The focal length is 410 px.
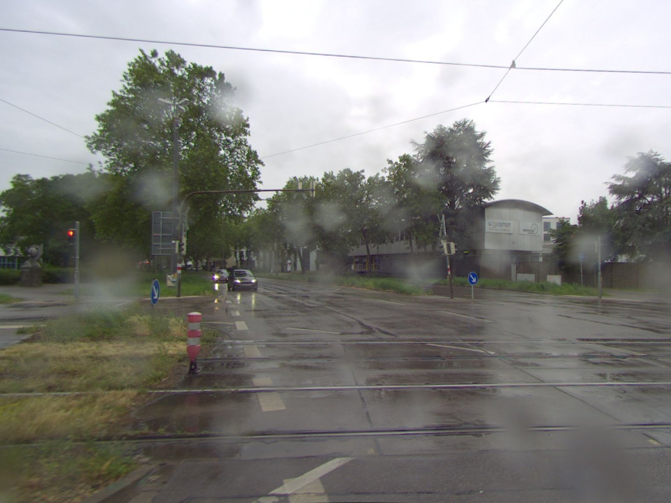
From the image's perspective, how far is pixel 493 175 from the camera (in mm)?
46791

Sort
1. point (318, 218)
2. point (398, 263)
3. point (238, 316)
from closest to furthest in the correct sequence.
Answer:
point (238, 316) → point (318, 218) → point (398, 263)

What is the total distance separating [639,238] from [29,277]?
67223 mm

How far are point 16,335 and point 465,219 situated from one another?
4250 cm

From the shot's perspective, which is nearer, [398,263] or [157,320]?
[157,320]

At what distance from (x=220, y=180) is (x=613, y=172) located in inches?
2146

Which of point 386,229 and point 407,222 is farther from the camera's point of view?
point 386,229

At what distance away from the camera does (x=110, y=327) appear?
9125mm

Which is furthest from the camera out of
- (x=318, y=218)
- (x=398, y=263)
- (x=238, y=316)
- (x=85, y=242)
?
(x=398, y=263)

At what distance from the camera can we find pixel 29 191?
1914 inches

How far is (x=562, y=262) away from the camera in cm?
3693

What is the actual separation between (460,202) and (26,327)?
41.6 meters

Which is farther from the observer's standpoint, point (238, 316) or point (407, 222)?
point (407, 222)

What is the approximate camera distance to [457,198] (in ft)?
151

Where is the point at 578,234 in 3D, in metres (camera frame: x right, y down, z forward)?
(21.64, -1.41, 35.50)

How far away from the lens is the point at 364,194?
5562 centimetres

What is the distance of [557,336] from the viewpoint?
8.83 m

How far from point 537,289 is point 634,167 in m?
48.8

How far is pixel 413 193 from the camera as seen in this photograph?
4013 centimetres

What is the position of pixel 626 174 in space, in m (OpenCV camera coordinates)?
(41.21, -10.46, 55.98)

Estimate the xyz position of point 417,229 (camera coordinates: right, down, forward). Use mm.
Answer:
(8277, -2130, 40953)

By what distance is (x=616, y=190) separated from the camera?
2399 inches

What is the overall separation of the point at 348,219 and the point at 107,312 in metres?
47.0
